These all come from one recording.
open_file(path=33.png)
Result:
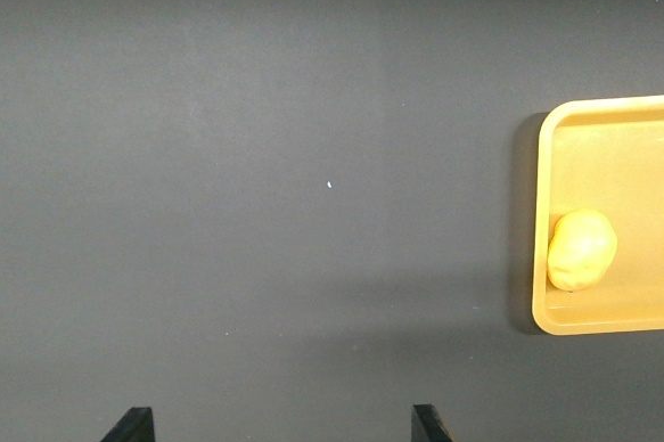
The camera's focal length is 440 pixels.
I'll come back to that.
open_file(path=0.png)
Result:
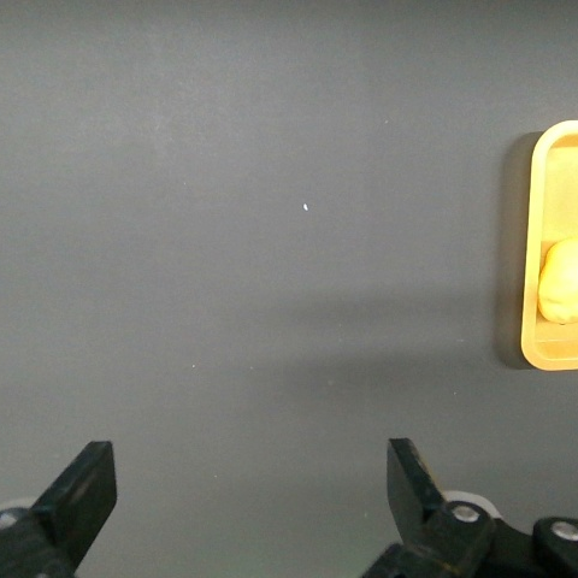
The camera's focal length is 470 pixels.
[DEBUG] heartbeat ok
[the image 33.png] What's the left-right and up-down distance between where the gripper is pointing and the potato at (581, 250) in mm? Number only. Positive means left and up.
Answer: (-300, 54)
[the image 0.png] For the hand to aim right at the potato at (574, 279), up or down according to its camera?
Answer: up
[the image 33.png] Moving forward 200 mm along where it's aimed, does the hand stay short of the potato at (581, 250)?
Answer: yes
